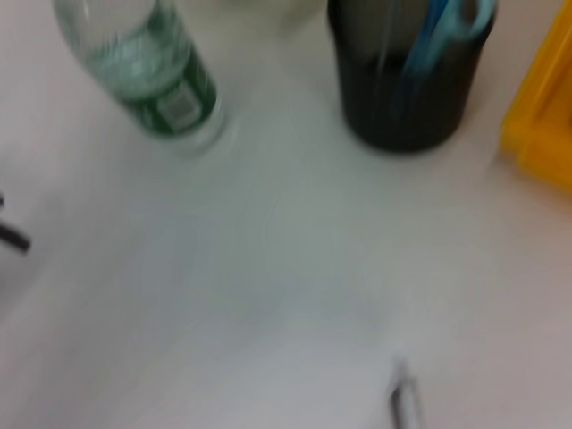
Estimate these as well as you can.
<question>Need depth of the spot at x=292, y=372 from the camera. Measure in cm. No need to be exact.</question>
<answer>31 cm</answer>
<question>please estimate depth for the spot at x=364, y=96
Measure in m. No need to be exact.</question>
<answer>0.30 m</answer>
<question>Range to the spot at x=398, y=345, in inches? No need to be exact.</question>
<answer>12 in</answer>
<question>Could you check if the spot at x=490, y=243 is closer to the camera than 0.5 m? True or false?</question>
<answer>true</answer>
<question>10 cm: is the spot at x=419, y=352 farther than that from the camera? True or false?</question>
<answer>true</answer>
